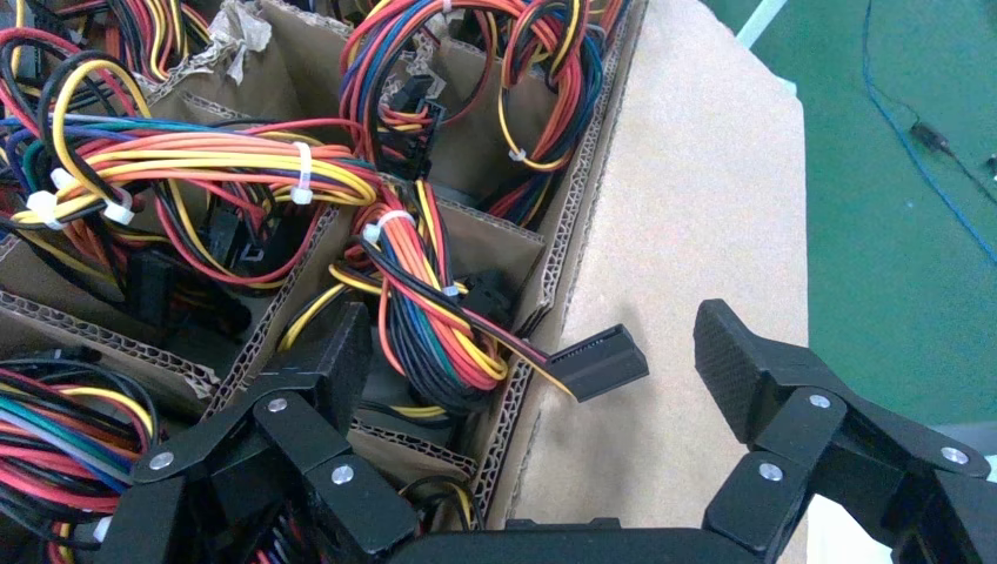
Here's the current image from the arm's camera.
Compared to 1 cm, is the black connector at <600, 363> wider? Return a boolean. true
